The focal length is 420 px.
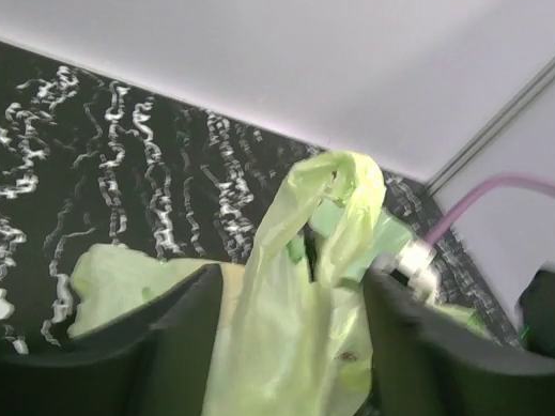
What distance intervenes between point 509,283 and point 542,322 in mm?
798

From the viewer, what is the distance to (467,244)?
3.089 ft

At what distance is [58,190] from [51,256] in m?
0.090

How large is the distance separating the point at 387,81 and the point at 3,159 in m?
0.665

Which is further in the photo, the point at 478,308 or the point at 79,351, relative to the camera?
the point at 478,308

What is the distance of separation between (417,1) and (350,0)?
0.127 metres

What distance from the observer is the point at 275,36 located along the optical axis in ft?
2.334

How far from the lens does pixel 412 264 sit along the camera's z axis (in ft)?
0.853

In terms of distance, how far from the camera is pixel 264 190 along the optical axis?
674 millimetres

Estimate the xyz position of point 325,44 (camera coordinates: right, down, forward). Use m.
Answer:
(0.086, -0.288, 0.742)

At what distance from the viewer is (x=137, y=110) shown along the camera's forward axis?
0.647 metres

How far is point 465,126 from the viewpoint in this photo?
3.244 feet

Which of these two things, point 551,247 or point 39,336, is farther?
point 551,247

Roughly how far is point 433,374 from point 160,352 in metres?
0.047

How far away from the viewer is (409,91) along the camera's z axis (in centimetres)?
86.4

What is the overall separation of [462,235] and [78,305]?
84.2cm

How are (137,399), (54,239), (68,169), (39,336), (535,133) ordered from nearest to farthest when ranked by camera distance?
(137,399) < (39,336) < (54,239) < (68,169) < (535,133)

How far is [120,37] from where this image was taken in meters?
0.657

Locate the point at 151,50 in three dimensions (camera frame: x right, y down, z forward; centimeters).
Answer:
(-20.0, -25.0, 68.2)

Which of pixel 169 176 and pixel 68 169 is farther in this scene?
pixel 169 176

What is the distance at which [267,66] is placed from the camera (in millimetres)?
749

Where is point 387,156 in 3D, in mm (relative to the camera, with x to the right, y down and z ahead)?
(266, -123, 999)

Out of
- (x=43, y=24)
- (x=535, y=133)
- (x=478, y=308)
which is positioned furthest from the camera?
(x=535, y=133)
